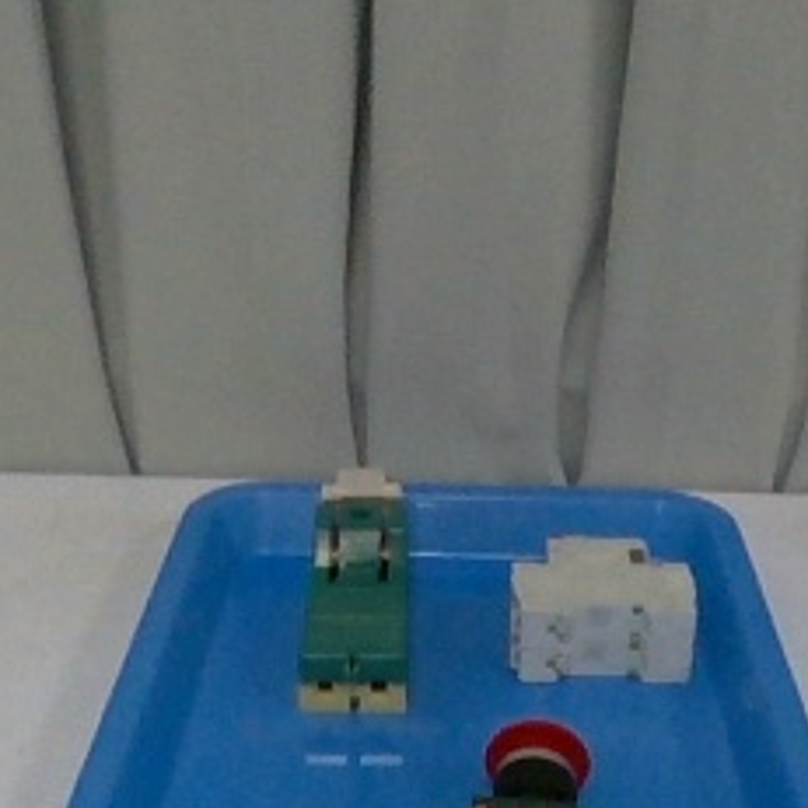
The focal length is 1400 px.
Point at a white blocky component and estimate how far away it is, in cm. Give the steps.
Pixel: (596, 610)
Edges: (512, 610), (694, 610)
Apparent size = 694 - 512 = 182 px
Real size ≈ 7.5 cm
Depth = focal length * real size / apparent size = 1400 * 7.5 / 182 = 57.7 cm
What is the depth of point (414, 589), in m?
0.655
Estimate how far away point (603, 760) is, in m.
0.546
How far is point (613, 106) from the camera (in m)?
0.645
